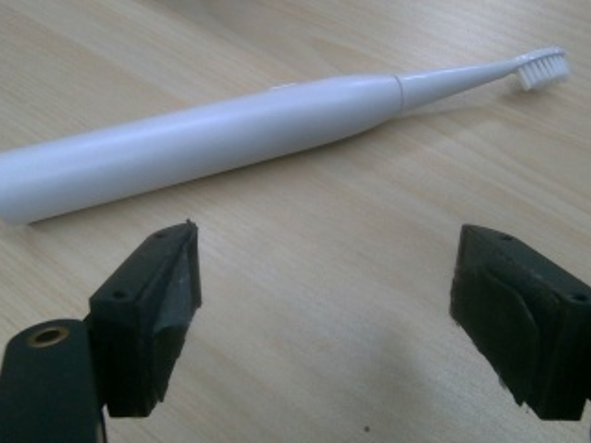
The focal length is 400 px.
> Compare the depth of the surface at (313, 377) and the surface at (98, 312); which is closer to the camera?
the surface at (98, 312)
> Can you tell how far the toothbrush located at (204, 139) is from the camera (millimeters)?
144 millimeters
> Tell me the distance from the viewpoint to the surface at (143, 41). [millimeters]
193 millimeters
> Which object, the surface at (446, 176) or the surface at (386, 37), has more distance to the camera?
the surface at (386, 37)
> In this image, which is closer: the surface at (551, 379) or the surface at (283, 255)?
the surface at (551, 379)
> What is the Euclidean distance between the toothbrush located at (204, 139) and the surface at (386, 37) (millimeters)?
118 millimeters
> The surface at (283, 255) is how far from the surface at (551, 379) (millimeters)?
91 millimeters
